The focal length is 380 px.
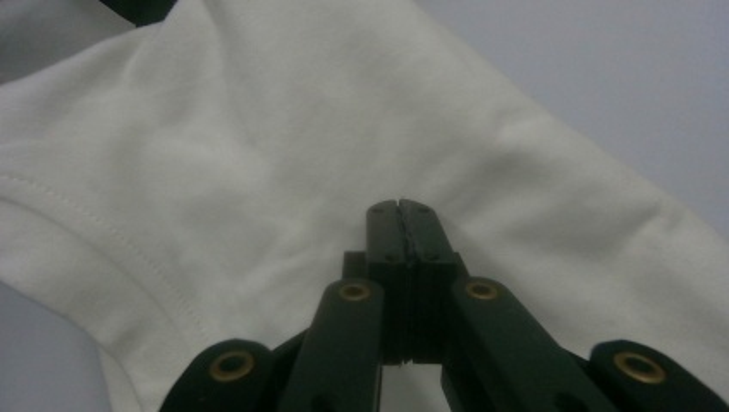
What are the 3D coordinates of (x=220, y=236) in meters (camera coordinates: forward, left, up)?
(0.163, 0.062, -0.013)

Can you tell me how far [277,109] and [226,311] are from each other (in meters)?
0.092

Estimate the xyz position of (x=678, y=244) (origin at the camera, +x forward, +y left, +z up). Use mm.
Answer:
(124, -105, -13)

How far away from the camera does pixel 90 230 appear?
162mm

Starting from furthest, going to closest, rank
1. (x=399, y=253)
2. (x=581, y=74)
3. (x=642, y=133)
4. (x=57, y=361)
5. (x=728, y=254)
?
(x=581, y=74) > (x=642, y=133) > (x=57, y=361) > (x=728, y=254) > (x=399, y=253)

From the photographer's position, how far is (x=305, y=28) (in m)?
0.177

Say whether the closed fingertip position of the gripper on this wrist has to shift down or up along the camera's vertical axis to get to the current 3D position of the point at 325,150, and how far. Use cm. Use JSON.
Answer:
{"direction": "up", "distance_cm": 3.1}

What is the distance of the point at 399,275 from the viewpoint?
0.263 ft

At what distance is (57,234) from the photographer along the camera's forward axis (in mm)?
161

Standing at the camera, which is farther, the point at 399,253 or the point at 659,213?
the point at 659,213

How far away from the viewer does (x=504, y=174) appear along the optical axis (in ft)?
0.481

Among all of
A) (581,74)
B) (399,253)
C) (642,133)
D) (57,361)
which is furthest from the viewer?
(581,74)

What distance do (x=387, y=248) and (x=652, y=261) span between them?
0.328 feet

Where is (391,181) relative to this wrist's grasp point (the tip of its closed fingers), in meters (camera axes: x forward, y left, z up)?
(0.048, -0.003, 0.017)

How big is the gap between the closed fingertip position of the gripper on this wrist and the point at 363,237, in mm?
40

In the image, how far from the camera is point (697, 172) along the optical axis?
0.156 m

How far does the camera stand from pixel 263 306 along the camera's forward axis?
0.141 metres

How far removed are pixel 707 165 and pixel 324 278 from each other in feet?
0.549

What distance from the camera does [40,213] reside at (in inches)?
6.42

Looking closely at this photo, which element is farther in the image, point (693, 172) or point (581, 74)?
point (581, 74)

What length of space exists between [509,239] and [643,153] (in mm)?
81

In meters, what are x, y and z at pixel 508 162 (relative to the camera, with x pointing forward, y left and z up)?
(0.146, -0.056, 0.017)

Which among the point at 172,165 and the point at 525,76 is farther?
the point at 525,76

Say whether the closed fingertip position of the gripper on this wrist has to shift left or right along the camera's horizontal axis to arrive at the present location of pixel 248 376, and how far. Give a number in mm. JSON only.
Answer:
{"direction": "left", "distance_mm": 26}

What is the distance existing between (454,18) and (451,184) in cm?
14.8

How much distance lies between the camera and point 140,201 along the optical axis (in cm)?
16.9

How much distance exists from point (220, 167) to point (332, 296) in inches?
4.79
